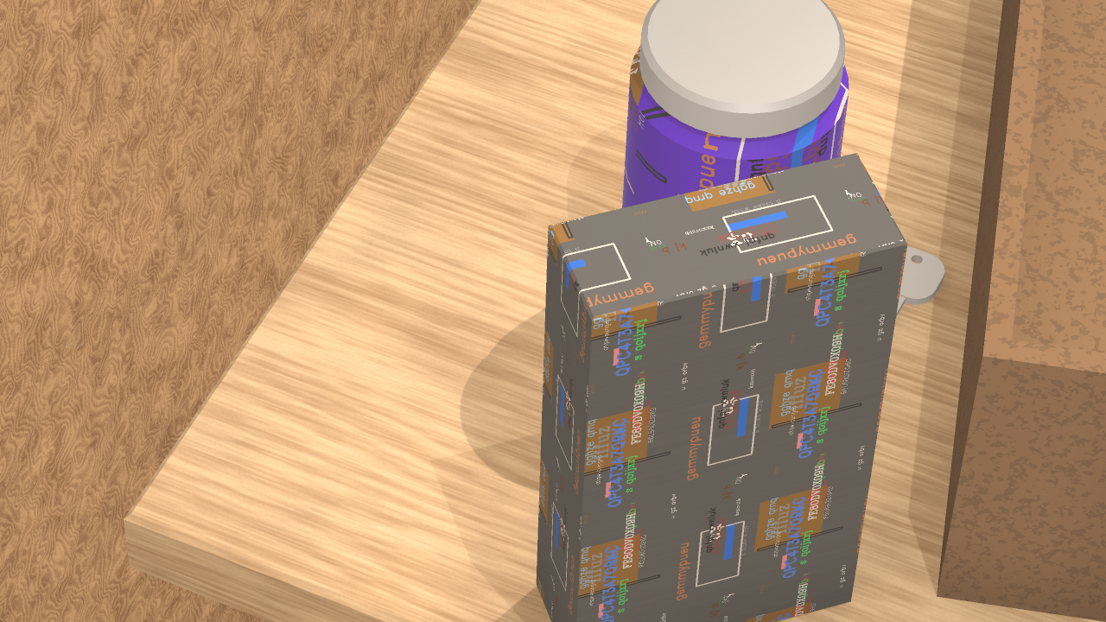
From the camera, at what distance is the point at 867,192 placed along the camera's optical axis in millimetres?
924

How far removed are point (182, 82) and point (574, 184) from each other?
0.884 ft

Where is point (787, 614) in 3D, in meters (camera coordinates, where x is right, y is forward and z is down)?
(0.075, 1.034, 0.097)

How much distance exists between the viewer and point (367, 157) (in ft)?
5.317

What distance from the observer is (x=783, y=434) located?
960 millimetres

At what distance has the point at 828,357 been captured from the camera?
93.9 cm

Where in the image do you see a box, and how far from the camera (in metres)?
(715, 398), 0.936 metres

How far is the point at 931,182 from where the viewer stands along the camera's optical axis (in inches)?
45.85

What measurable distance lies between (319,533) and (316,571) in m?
0.015

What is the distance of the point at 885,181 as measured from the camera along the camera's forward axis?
116.4 centimetres

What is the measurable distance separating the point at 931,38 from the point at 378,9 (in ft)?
1.370

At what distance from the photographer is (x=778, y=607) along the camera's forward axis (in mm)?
1030

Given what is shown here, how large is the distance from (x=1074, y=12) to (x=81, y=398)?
17.83 inches

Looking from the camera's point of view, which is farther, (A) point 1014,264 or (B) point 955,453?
(B) point 955,453

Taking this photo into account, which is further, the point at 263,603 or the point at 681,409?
the point at 263,603

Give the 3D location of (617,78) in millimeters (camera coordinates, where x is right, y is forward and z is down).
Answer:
(24, 1196, -86)

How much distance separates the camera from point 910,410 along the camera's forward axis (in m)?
1.095

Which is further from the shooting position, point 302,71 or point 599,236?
point 302,71
